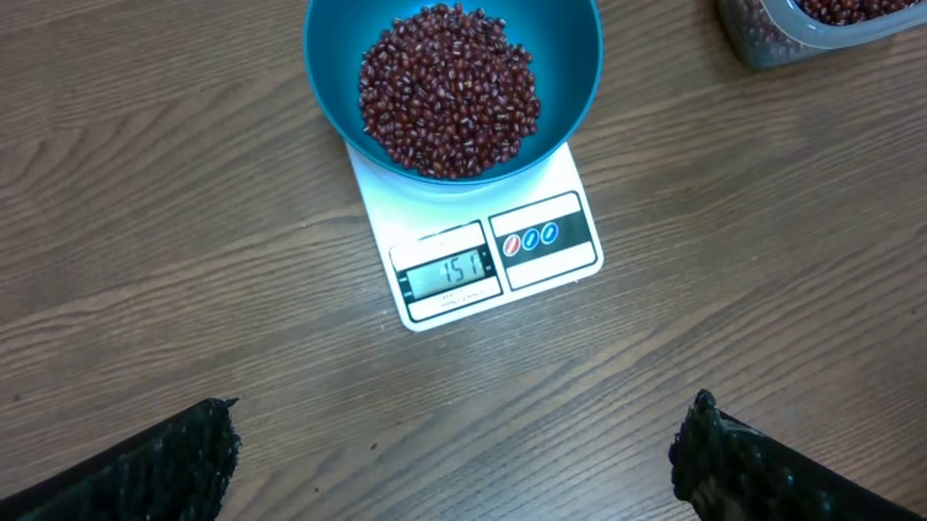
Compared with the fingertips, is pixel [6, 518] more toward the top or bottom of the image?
Bottom.
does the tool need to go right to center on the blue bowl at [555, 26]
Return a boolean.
True
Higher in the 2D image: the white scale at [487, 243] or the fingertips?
The white scale at [487, 243].
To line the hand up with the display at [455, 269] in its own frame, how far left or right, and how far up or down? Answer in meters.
0.006 meters left and 0.080 meters down.
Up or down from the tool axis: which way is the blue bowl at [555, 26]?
Up.
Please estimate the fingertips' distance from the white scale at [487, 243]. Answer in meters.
0.246 meters.
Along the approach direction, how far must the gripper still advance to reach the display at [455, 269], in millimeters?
227 millimeters.
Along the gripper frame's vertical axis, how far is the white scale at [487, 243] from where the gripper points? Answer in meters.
0.064 meters down.
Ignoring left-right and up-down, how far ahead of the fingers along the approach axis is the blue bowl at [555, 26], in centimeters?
27.3 centimeters.
